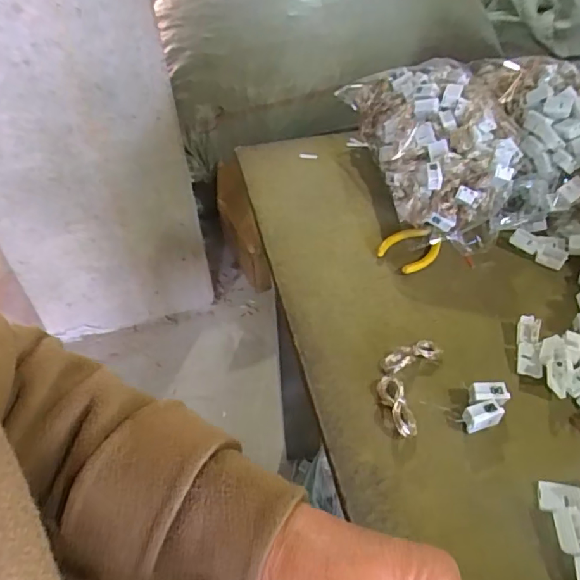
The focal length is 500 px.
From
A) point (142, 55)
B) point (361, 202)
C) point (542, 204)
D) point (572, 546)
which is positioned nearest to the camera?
point (572, 546)

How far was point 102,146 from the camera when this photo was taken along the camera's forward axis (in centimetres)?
97.6

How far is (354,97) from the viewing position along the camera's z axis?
0.627 metres

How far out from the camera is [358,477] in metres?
0.352

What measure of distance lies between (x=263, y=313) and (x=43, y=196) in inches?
23.63

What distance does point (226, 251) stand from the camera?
61.73 inches

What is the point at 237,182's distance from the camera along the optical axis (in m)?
1.338

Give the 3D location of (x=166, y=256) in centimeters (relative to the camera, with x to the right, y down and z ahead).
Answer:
(-30.1, -8.1, 121.8)

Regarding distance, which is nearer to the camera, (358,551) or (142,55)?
(358,551)

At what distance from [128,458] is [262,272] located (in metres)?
1.180

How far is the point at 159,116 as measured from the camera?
0.968m

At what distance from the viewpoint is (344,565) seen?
20.8cm

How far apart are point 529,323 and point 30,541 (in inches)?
15.61

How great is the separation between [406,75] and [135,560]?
1.756 ft

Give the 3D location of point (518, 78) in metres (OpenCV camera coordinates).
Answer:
(0.255, -0.236, 0.557)

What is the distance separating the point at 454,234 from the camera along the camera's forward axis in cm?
49.8

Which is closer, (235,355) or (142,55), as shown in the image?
(142,55)

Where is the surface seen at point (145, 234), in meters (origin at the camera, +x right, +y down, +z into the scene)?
(-0.332, -0.128, 1.155)

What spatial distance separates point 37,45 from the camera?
815mm

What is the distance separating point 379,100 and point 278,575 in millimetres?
514

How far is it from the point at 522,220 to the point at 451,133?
116 millimetres

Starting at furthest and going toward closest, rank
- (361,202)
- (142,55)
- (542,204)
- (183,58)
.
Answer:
(183,58) > (142,55) > (361,202) > (542,204)

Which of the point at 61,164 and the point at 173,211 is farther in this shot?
the point at 173,211
